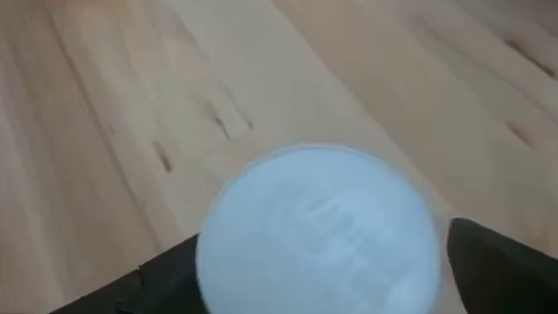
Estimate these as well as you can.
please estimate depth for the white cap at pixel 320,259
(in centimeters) 7.2 centimetres
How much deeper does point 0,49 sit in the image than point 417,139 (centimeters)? 4.4 centimetres
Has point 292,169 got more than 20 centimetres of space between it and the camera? nope
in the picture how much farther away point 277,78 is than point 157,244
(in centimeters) 3.5 centimetres
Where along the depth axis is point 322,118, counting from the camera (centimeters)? 16.8 centimetres
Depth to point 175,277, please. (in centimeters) 7.2 centimetres
